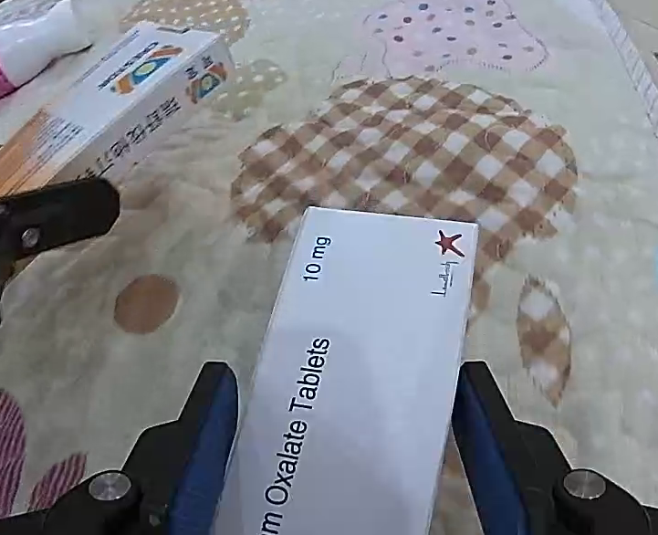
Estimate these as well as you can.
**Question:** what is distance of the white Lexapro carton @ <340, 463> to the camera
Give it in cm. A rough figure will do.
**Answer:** 11

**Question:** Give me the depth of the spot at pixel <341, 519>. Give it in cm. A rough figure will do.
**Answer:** 10

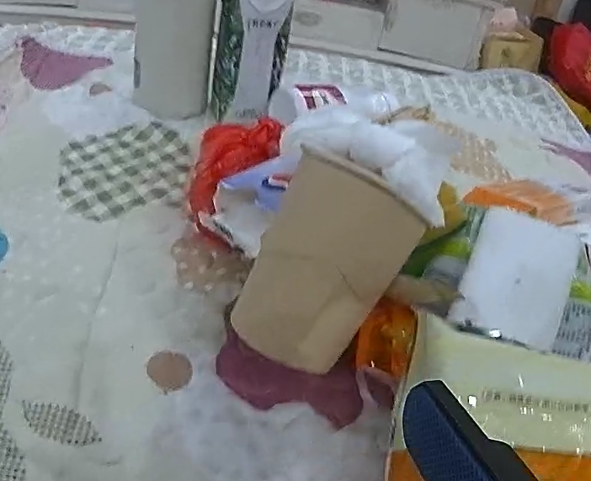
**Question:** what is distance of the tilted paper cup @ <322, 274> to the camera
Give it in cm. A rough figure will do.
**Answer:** 21

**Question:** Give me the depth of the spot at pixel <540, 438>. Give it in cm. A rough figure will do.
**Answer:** 16

